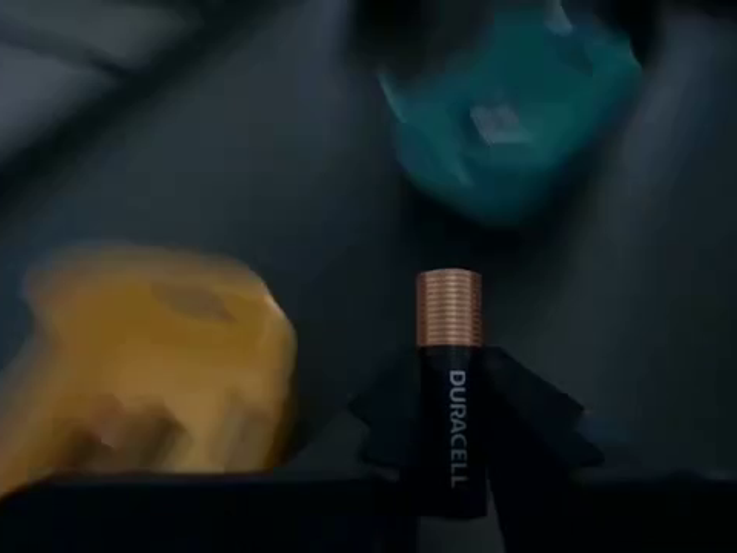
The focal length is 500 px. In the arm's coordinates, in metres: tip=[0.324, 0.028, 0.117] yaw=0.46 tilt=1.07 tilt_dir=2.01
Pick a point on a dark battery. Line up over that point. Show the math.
Dark battery: at (452, 361)
Spot straight below the gripper: (445, 367)
Error right in the image ~ 0.000 m
Error up in the image ~ -0.004 m
Image right, in the arm's axes = (cos(yaw), sin(yaw)) = (cos(0.46), sin(0.46)) = (0.896, 0.444)
Image up, in the arm's axes = (-sin(yaw), cos(yaw)) = (-0.444, 0.896)
Move = error right * image right + error up * image up = 0.000 * (0.896, 0.444) + (-0.004) * (-0.444, 0.896) = (0.002, -0.004) m
Target = tip + move = (0.324, 0.028) + (0.002, -0.004) = (0.326, 0.024) m
Distance to move = sqrt(0.002**2 + (-0.004)**2) = 0.004 m
Lined up already (within 0.02 m)? 0.004 < 0.02, so yes
